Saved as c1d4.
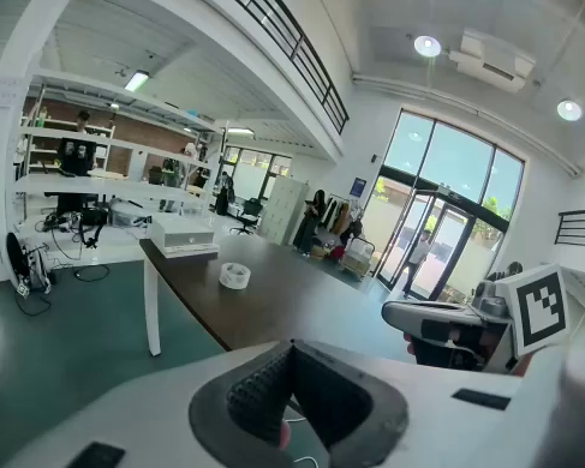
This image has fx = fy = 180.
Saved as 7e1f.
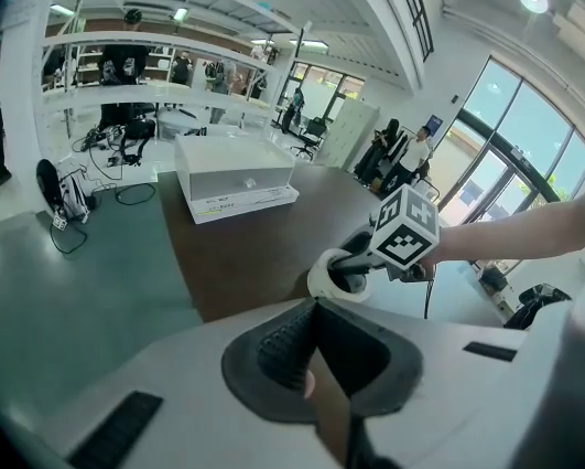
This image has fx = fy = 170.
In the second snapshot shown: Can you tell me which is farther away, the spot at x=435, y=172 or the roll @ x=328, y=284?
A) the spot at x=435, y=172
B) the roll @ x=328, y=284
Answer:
A)
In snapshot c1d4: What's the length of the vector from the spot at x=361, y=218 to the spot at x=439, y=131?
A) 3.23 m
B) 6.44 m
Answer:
A)
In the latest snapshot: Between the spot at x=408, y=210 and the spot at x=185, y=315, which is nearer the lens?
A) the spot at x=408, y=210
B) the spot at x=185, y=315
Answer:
A)
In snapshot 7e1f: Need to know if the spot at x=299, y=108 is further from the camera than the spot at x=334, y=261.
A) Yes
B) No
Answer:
A)
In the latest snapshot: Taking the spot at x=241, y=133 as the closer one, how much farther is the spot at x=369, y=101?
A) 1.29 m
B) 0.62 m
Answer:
A)
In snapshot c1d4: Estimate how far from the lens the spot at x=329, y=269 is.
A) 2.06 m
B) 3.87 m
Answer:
B)
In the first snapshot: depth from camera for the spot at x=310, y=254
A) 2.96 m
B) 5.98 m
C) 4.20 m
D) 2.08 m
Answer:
C)
